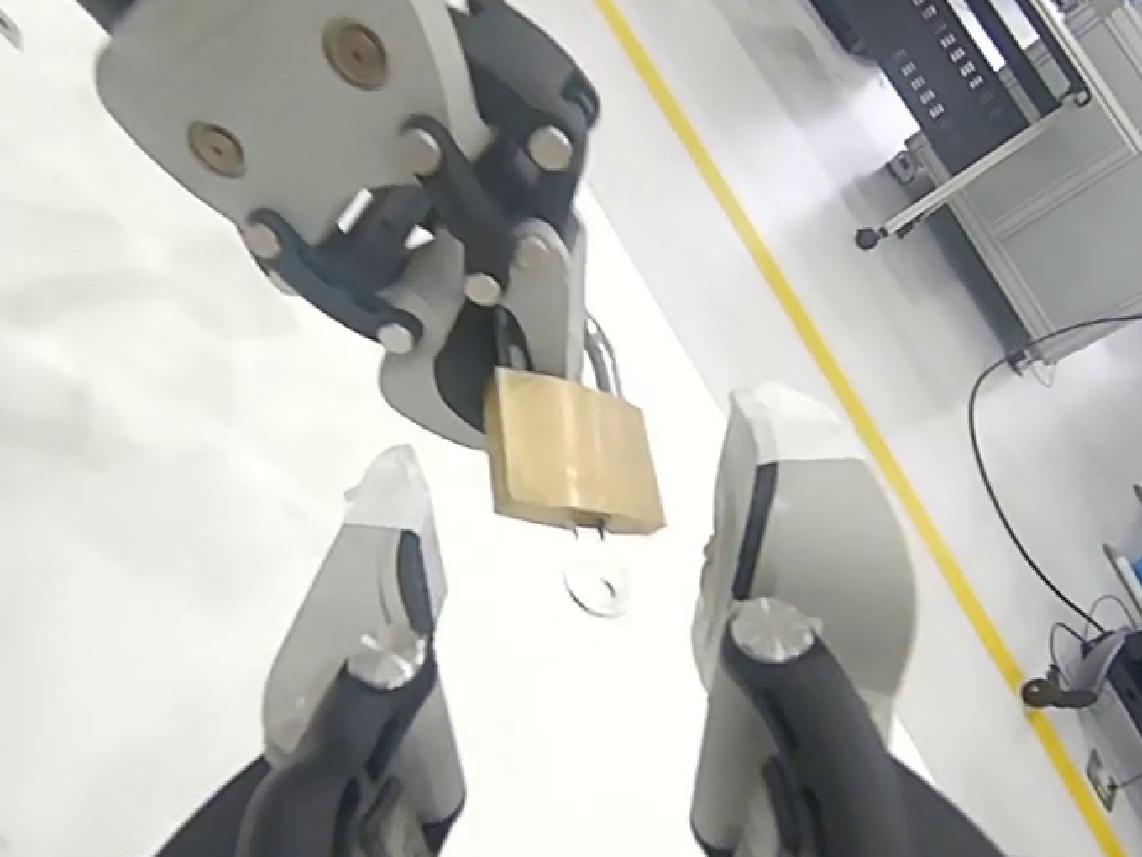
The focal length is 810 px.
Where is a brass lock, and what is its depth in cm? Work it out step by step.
Pixel: (561, 449)
Edges: (565, 526), (585, 384)
Apparent span = √((585 − 565)² + (526 − 384)²) = 143 px
Physical span ≈ 3.1 cm
Distance = focal length × physical span ÷ apparent span = 810 × 3.1 ÷ 143 = 17.6 cm
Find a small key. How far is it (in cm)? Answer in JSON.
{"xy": [600, 590], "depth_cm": 38.2}
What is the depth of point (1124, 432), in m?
3.206
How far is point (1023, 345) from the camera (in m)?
2.901
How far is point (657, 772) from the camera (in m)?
0.357
